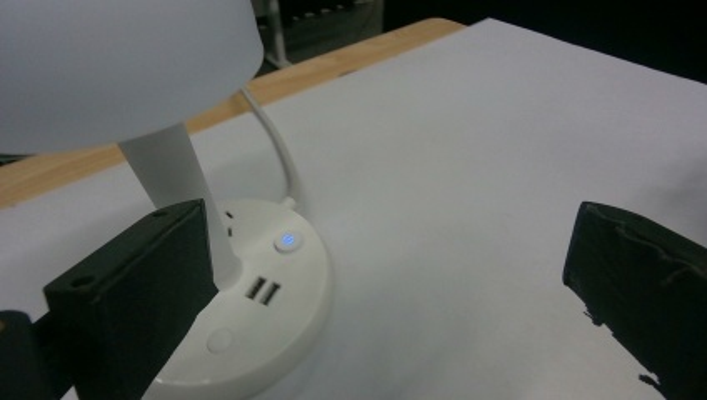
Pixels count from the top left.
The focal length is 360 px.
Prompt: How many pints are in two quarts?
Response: Four pints

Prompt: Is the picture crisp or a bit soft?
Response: It's a bit soft and grainy, with dull lighting.

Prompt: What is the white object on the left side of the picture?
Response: A table lamp

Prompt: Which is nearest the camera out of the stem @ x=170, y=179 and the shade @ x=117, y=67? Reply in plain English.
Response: Comparing the stem @ x=170, y=179 and the shade @ x=117, y=67, the smaller distance from the camera belongs to the shade.

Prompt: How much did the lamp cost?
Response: Can't tell from a photo

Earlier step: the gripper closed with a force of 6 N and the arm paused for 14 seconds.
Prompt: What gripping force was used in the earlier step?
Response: The gripper closed with a force of 6 N.

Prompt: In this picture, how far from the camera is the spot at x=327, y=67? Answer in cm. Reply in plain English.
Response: The z-distance from the camera to the spot at x=327, y=67 is 44.9cm.

